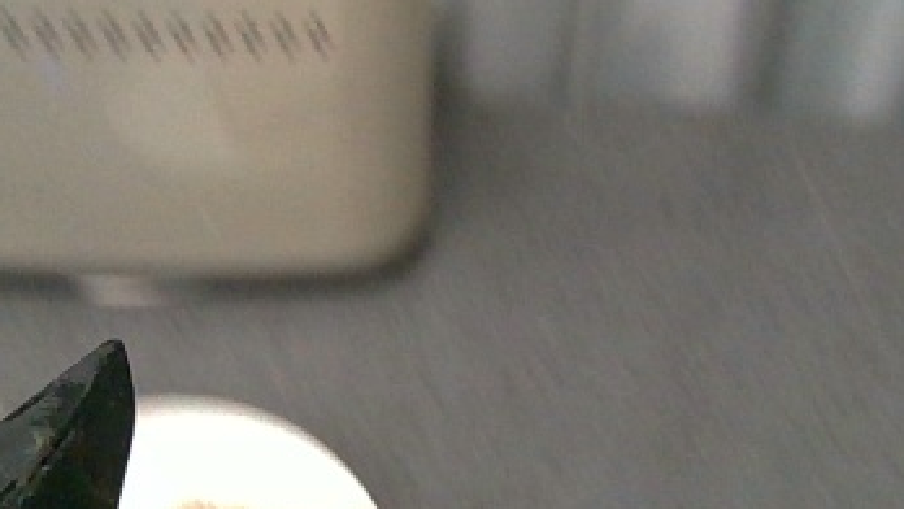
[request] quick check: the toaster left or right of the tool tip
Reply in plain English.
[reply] Hmm, left.
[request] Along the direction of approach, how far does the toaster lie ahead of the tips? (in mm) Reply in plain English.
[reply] Roughly 295 mm.
